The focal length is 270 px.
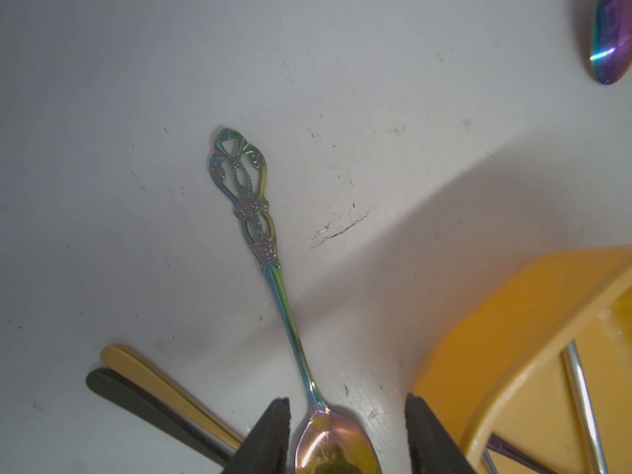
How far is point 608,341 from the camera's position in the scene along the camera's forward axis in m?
0.16

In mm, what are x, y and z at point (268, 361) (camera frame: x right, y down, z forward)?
(-25, 63, 141)

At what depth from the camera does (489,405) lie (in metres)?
0.09

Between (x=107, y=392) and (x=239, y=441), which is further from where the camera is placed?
(x=107, y=392)

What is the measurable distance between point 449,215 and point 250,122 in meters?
0.12

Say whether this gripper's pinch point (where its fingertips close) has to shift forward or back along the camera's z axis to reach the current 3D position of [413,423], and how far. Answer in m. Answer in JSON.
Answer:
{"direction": "back", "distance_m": 0.017}

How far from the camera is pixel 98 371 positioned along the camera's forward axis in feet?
0.43

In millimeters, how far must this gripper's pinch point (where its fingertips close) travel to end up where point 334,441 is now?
66

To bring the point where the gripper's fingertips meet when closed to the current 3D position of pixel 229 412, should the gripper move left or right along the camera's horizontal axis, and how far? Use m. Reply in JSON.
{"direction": "left", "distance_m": 0.052}

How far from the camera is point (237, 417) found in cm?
8.2

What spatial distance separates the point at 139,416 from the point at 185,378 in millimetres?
26

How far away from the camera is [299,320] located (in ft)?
0.47

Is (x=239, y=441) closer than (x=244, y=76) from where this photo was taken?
Yes

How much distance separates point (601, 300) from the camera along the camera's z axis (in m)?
0.09

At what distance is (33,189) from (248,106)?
107 millimetres

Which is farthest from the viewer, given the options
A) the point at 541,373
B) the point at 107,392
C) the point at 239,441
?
the point at 541,373

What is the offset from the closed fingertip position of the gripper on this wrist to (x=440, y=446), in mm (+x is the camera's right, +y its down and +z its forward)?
(25, -6, -29)

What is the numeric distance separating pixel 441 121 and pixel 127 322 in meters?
0.20

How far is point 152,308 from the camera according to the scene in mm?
138

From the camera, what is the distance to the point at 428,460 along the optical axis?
0.06m

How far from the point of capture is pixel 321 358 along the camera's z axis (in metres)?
0.14

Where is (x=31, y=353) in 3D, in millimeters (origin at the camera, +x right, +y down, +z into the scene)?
(-134, 52, 132)

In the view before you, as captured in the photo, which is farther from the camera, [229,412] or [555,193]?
[555,193]

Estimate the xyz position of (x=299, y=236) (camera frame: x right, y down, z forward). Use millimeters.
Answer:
(-8, 1, 147)

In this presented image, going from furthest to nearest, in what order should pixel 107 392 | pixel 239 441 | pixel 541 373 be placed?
pixel 541 373 → pixel 107 392 → pixel 239 441

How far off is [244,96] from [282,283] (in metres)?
0.10
